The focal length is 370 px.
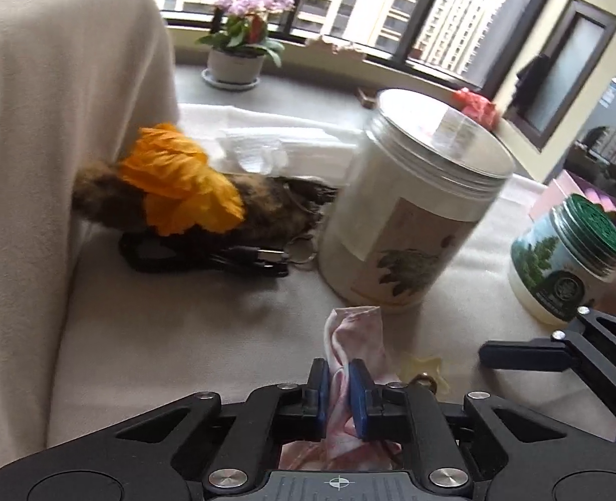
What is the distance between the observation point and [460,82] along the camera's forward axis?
2.12 m

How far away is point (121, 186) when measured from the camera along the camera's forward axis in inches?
6.56

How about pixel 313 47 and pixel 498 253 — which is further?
pixel 313 47

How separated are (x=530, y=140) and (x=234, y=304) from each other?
224.2 centimetres

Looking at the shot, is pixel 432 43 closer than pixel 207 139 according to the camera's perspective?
No

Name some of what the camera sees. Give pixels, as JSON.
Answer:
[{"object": "pink cloth", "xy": [354, 336]}]

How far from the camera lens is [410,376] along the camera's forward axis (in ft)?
0.60

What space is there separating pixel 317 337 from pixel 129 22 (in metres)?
0.21

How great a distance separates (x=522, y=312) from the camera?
24.2 cm

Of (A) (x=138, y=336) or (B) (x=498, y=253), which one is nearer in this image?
(A) (x=138, y=336)

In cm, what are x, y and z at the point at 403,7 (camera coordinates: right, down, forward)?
(51.0, -141.3, 177.7)

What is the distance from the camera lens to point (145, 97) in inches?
8.99

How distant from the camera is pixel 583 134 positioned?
4.676 feet

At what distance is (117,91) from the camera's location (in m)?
0.19

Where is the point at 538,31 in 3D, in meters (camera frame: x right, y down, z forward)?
(1.387, -1.413, 1.721)

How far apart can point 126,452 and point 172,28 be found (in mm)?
2073

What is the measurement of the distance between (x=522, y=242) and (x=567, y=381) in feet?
0.36

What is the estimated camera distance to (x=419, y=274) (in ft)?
0.60
